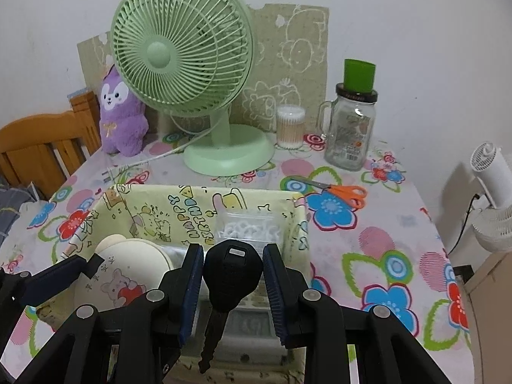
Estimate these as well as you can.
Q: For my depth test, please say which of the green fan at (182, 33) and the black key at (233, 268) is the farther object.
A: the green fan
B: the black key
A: A
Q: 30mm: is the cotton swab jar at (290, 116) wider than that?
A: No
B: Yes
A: B
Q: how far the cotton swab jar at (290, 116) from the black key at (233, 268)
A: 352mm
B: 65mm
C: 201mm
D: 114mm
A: A
